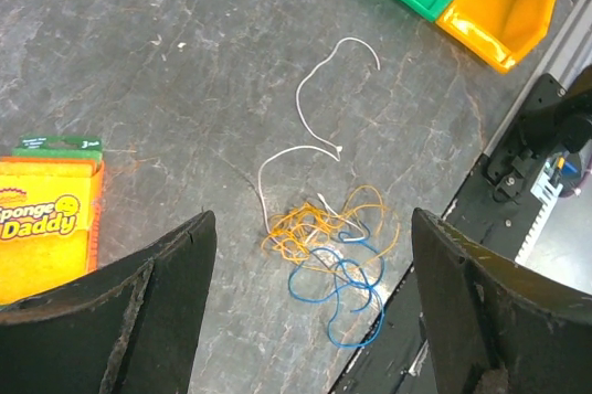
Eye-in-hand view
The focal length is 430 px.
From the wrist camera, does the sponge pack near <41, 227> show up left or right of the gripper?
left

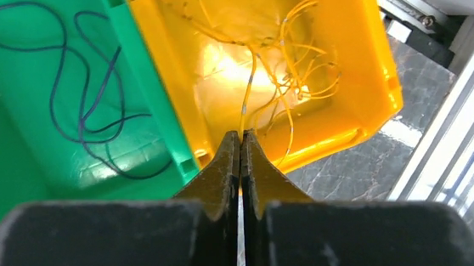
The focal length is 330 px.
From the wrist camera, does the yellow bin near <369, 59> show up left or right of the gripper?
right

